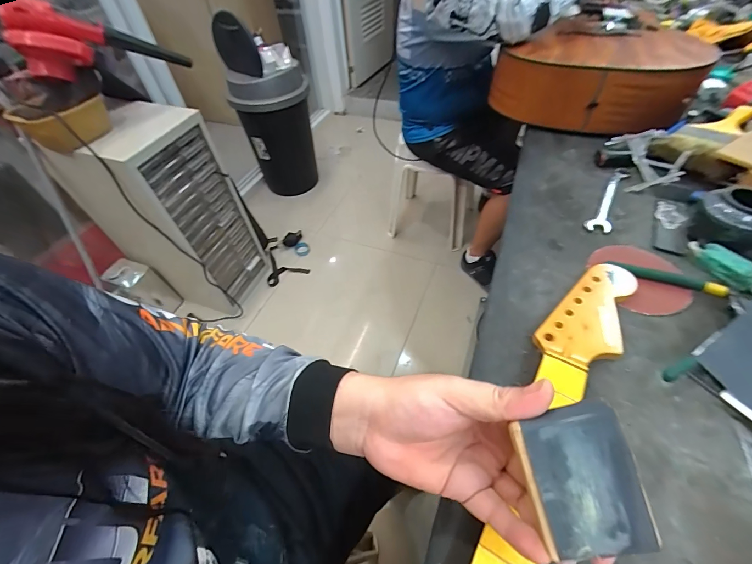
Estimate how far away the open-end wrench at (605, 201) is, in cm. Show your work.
Opposite edges: (627, 170), (590, 232)
Actual span across the line of sight ≈ 11.7 cm
Apparent span = √((627 - 590)² + (232 - 170)²) = 72 px
Focal length ≈ 340 px
Distance = focal length × actual span / apparent span = 340 × 11.7 / 72 = 55.2 cm
